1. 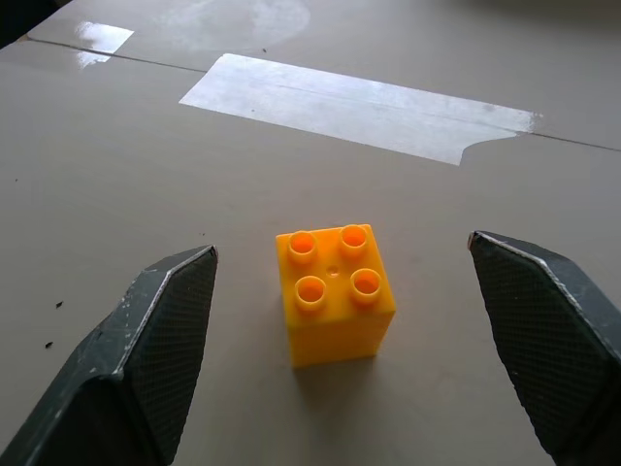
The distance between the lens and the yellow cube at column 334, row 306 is 11.0 cm.
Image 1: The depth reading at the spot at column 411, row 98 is 23.5 cm.
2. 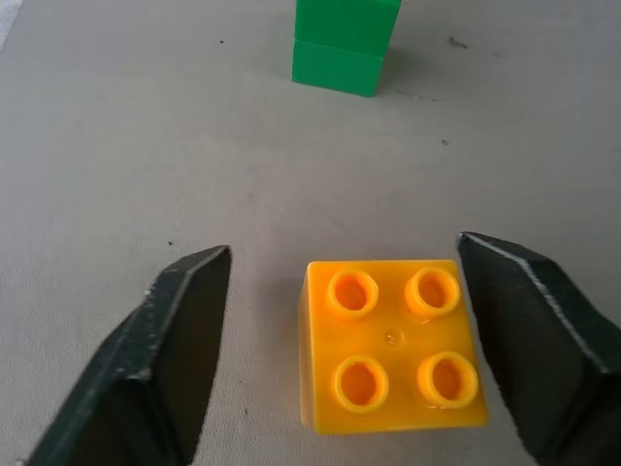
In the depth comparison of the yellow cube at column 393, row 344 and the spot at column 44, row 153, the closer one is the yellow cube at column 393, row 344.
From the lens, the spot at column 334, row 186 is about 12.2 cm away.
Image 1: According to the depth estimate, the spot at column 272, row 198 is 18.2 cm from the camera.
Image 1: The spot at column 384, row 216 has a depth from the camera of 17.5 cm.
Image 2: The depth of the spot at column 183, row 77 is 13.5 cm.
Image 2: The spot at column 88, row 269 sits 10.4 cm from the camera.
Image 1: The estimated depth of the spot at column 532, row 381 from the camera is 7.4 cm.
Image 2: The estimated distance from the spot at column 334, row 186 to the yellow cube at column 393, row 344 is 5.8 cm.
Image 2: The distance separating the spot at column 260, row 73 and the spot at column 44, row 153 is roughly 7.5 cm.
